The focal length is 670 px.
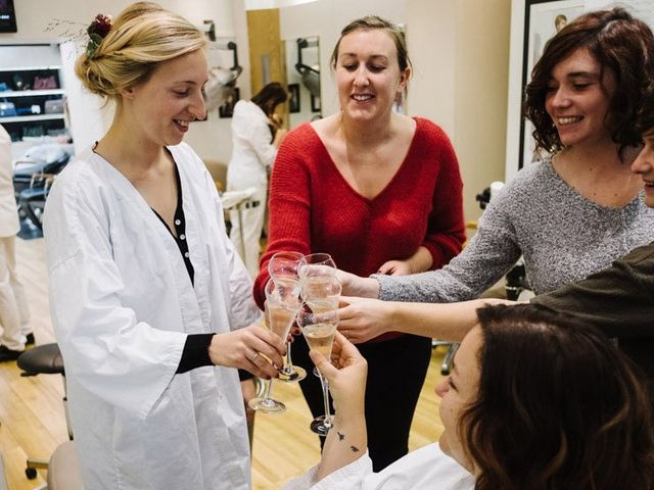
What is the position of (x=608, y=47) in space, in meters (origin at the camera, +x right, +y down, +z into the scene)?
(0.62, -0.43, 1.47)

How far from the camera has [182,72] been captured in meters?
1.62

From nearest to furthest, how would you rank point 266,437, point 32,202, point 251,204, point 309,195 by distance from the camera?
point 309,195 < point 266,437 < point 251,204 < point 32,202

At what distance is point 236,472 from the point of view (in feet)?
6.36

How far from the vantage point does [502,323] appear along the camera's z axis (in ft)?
3.40

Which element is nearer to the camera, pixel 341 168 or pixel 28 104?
pixel 341 168

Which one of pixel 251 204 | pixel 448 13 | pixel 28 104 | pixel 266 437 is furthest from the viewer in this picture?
pixel 28 104

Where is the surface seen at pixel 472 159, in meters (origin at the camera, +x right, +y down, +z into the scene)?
(1.01, -0.59, 4.63)

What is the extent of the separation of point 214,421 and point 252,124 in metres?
4.63

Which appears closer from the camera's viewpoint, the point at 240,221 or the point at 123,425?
the point at 123,425

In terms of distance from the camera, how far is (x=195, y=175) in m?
1.92

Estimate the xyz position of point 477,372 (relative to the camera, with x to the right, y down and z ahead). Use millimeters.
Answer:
(232, 196, 1032)

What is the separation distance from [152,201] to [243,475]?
2.75 feet

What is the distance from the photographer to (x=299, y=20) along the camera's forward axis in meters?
6.67

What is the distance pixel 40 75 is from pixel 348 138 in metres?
8.70

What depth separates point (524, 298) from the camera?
4.41 m

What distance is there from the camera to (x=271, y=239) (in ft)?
6.26

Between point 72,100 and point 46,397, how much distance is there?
4.22 meters

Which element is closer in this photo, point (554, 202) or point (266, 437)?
point (554, 202)

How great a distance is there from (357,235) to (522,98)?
2.66 metres

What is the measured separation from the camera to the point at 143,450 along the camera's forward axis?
1.70 m

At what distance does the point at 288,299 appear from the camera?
1.52 meters

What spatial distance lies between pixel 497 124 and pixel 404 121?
287cm
